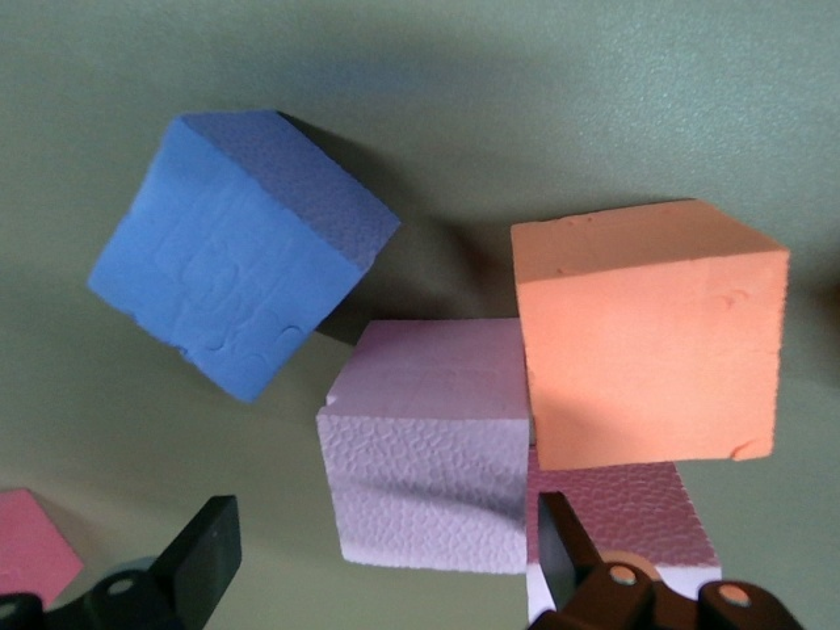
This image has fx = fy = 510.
Q1. Gripper yanks the pale pink matte foam cube at (x=634, y=508) sideways, camera view: which way does it go, right or left?
A1. Left

Q2. Which is horizontally closer to the right edge of the image, the pebble-textured pink foam cube at (x=424, y=416) or the pale pink matte foam cube at (x=634, y=508)?
A2. The pale pink matte foam cube

